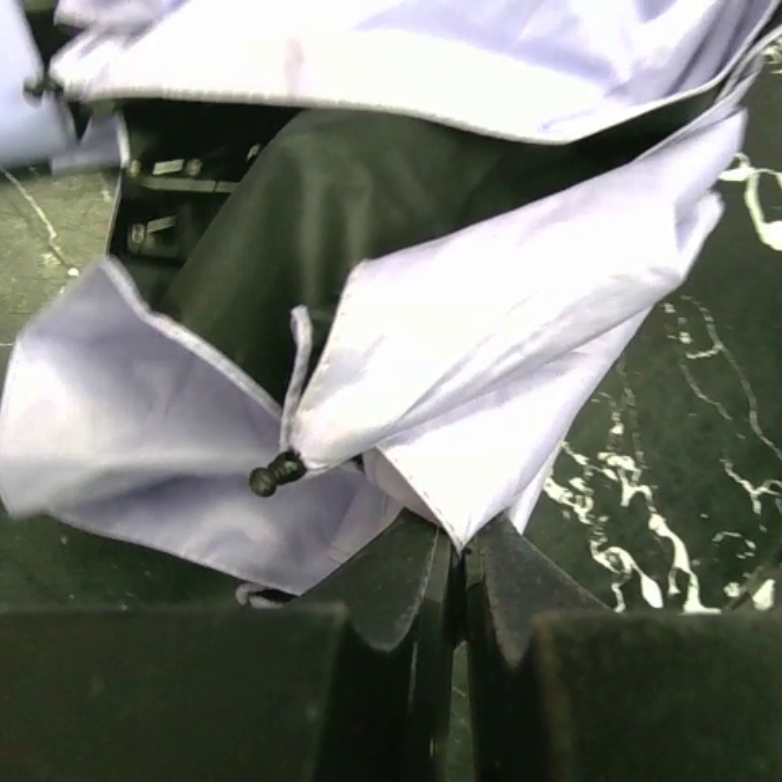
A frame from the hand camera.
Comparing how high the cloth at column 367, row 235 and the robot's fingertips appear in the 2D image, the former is higher.
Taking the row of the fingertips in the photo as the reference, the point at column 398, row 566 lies below it.
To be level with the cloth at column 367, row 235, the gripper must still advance 1.7 cm.
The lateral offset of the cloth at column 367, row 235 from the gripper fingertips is 1.5 cm to the left.
